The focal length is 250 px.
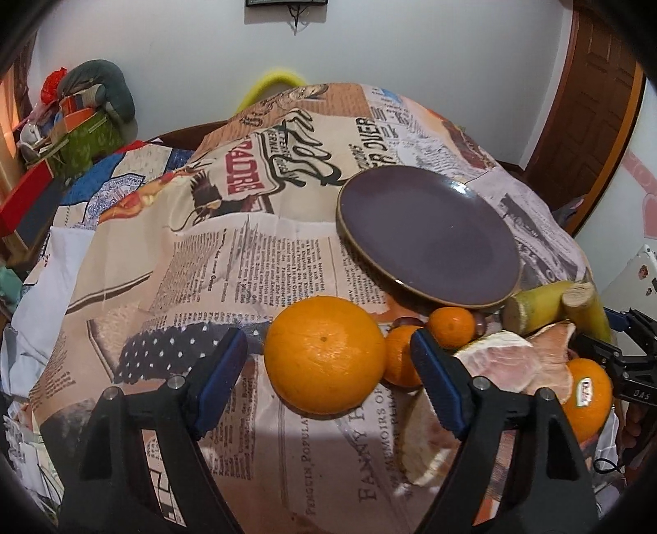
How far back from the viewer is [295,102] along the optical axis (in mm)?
463

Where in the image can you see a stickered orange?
[587, 394]

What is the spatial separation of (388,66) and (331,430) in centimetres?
160.1

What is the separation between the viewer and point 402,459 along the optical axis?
0.313 ft

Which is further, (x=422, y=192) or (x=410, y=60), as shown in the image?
(x=410, y=60)

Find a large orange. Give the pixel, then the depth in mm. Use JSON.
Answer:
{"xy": [324, 355], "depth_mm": 105}

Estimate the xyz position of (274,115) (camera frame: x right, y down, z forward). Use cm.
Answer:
(-12.1, -32.8, 47.8)

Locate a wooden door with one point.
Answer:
(591, 102)

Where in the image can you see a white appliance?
(632, 279)

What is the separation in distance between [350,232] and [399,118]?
0.438m

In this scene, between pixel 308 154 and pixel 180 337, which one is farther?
pixel 308 154

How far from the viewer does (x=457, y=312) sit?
148 mm

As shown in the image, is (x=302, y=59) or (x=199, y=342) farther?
(x=302, y=59)

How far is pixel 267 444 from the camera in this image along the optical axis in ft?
0.342

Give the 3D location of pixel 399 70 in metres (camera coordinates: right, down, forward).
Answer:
(0.408, -1.137, 1.111)

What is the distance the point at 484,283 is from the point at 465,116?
5.949 feet

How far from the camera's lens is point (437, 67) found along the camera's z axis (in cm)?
109.3

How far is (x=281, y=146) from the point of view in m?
0.334

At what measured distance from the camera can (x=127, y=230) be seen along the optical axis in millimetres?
214

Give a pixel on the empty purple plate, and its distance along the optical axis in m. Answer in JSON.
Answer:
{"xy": [427, 230], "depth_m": 0.235}

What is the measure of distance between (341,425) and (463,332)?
3.74 inches

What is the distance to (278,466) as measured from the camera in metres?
0.096
